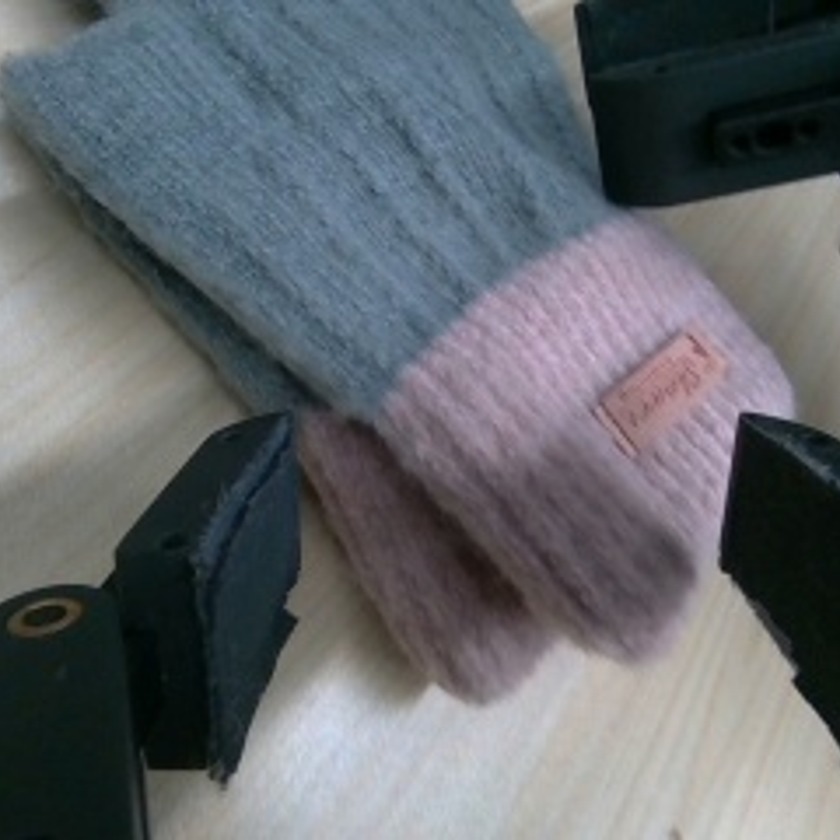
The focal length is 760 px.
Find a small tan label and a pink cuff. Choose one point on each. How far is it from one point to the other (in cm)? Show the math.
Small tan label: at (663, 390), depth ≈ 13.3 cm
Pink cuff: at (547, 474), depth ≈ 11.9 cm
Offset in the image plane ≈ 2.6 cm
Depth offset = 13.3 - 11.9 = 1.4 cm
Total distance = √(offset in the image plane² + depth offset²) = √(2.6² + 1.4²) = 3.0 cm
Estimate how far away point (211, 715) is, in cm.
7.0
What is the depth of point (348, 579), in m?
0.12
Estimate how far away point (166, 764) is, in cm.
7.1
